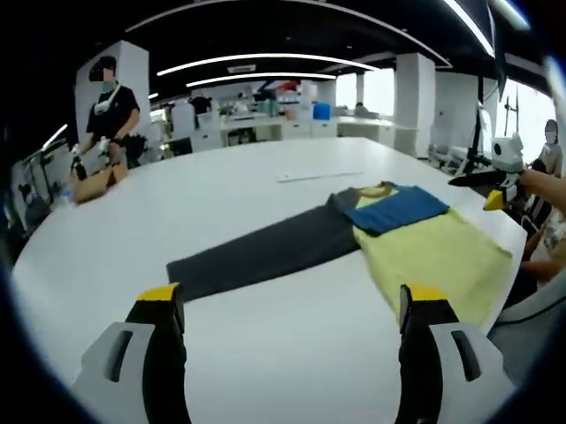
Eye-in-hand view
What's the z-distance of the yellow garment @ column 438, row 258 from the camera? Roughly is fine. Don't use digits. Twenty-five centimetres.
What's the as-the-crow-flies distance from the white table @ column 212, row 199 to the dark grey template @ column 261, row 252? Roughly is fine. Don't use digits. Twenty-six centimetres.
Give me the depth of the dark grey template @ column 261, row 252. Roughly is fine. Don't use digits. Thirty centimetres.
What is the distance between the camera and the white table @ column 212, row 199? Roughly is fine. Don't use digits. Forty-eight centimetres.
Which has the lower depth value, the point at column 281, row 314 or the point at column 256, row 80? The point at column 281, row 314.
